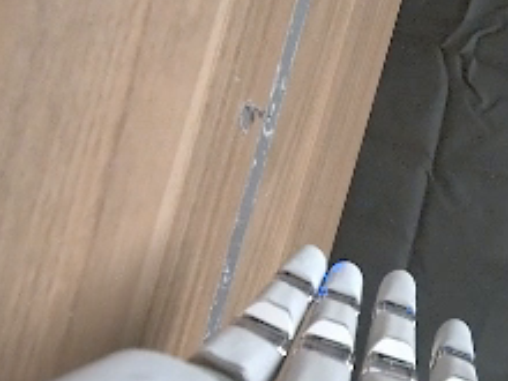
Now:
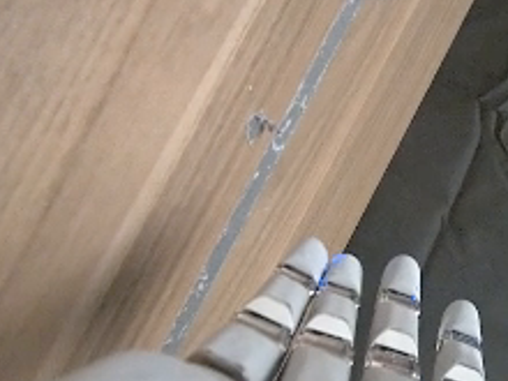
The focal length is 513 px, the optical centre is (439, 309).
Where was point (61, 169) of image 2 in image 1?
[101, 187]
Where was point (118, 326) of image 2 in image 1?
[165, 325]
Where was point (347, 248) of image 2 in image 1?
[341, 230]
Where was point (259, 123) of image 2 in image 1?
[250, 112]
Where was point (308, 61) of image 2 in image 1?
[281, 42]
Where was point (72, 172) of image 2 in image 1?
[109, 188]
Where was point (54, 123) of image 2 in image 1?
[89, 145]
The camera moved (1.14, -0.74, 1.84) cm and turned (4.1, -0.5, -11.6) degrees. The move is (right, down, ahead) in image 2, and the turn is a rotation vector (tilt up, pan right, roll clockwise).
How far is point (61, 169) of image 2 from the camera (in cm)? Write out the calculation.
In image 1: (101, 187)
Lens distortion: small, but non-square pixels can throw off triangulation
Estimated depth ≈ 14.8 cm
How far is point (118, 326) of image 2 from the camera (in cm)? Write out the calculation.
In image 1: (165, 325)
Lens distortion: small
Corrected for the turn = (165, 325) rotated by (-4.1, 0.5, 11.6) degrees = (169, 307)
Parallax in x = 169 - 118 = 51 px
Pixels from centre = 169 - 439 = -270 px
Depth = (focal length × move right - pixels from centre × move ahead) / parallax = (513 × 1.14 - (-270) × 1.84) / 51 = (584.82 - (-496.8)) / 51 = 1081.62 / 51 = 21.2 cm
